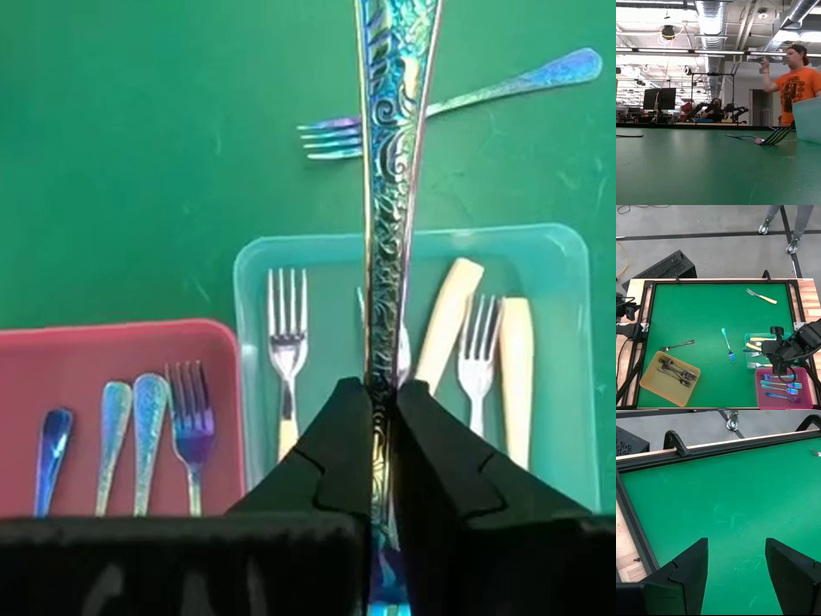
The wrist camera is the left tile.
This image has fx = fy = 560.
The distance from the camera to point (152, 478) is 342 millimetres.
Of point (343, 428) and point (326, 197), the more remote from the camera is point (326, 197).
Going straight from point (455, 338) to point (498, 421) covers 61 millimetres.
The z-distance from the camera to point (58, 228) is 345 millimetres.
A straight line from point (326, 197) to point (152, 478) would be 206 millimetres long.
